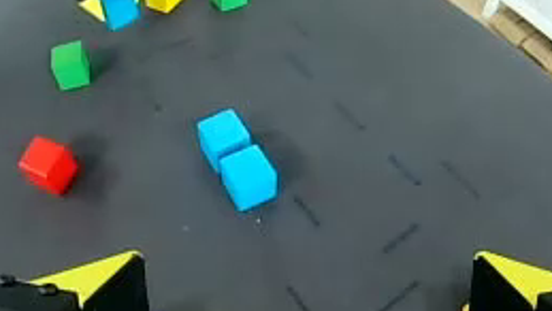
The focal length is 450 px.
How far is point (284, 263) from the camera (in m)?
0.291
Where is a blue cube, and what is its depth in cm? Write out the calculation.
Location: (248, 171)
Edges: (236, 151), (262, 203)
Size in the image = √((262 - 236)² + (203 - 151)²) = 58 px
True size ≈ 4.0 cm
Distance from the camera = focal length × true size / size in the image = 450 × 4.0 / 58 = 31.0 cm
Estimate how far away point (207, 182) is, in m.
0.326
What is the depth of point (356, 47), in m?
0.438
